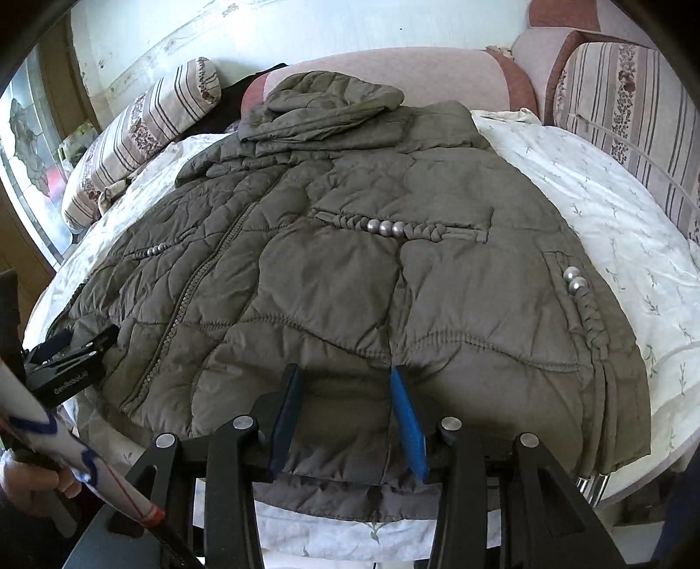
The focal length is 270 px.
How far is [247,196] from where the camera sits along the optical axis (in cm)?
27.0

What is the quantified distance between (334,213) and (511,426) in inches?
7.24

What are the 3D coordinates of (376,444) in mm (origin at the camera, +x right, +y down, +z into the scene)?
(12, 55, 94)

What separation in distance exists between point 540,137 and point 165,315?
0.664 metres

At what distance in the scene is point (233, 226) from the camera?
0.226m

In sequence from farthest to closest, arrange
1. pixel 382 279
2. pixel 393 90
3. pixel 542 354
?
1. pixel 393 90
2. pixel 382 279
3. pixel 542 354

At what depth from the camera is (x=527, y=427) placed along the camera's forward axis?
0.266ft

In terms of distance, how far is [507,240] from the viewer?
0.482ft

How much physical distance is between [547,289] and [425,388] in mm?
85

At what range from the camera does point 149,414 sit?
0.111 m

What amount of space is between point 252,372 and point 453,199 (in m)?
0.186

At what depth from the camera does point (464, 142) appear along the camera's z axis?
0.886ft

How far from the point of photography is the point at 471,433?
0.067 m

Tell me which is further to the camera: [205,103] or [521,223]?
[205,103]

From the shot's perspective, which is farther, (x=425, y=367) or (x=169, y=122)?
(x=169, y=122)

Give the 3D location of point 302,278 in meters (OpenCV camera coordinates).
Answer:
(-0.025, -0.014, 0.152)

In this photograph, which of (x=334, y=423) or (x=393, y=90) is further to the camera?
(x=393, y=90)

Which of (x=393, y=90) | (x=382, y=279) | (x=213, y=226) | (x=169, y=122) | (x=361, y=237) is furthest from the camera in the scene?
(x=169, y=122)

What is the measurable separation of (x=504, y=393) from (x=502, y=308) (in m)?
0.040

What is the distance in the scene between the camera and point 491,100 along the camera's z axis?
1.507 ft

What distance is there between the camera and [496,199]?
7.09 inches

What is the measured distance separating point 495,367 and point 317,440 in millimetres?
78

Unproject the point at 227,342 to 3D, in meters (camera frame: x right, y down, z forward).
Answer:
(-0.062, 0.021, 0.131)
